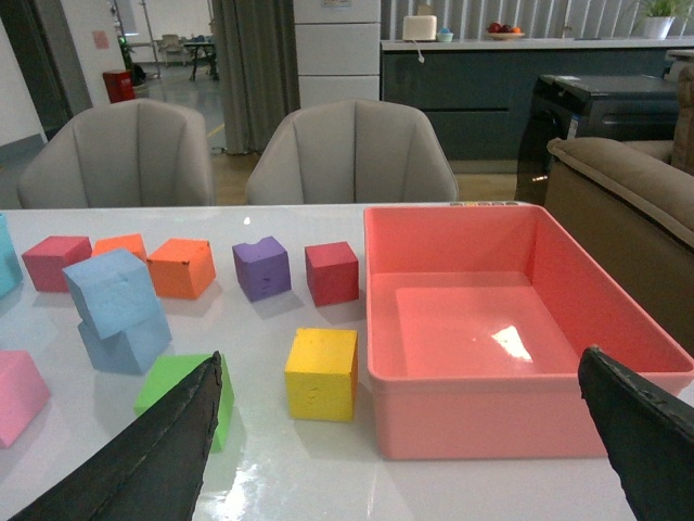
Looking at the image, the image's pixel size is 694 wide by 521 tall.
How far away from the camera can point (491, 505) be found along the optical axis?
13.30 inches

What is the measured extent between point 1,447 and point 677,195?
4.485 ft

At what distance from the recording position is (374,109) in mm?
1033

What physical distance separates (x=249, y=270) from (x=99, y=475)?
49.7 cm

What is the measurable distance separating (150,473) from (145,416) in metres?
0.011

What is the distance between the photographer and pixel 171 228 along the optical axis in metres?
0.796

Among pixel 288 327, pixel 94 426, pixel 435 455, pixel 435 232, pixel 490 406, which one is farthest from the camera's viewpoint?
pixel 435 232

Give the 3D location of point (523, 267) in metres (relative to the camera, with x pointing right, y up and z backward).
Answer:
(0.252, -0.002, -0.620)

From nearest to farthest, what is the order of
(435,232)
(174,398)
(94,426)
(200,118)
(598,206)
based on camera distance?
(174,398), (94,426), (435,232), (200,118), (598,206)

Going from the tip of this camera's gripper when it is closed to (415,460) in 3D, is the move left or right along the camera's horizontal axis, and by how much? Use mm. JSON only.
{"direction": "right", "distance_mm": 51}

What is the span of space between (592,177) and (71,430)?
59.75 inches

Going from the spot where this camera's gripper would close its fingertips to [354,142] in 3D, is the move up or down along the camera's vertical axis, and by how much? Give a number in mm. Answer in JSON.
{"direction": "up", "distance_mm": 319}

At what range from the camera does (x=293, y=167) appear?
1016mm

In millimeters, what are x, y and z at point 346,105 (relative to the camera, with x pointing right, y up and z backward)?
(-4, 385, -1038)

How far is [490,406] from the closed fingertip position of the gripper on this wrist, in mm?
260

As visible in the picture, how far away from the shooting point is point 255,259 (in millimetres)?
555

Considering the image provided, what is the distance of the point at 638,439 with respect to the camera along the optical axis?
0.081 m

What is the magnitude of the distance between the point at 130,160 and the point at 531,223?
93.6cm

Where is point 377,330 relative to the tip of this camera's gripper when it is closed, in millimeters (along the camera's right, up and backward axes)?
(28, -56, -423)

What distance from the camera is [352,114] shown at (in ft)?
3.394

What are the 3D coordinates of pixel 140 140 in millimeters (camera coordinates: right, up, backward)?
(-505, 305, -1044)

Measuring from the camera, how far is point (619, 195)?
1264 mm

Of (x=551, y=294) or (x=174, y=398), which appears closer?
(x=174, y=398)

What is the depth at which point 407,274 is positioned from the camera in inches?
24.77

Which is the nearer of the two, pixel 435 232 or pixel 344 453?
pixel 344 453

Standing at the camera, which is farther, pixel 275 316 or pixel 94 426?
pixel 275 316

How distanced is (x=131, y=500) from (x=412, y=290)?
0.542 m
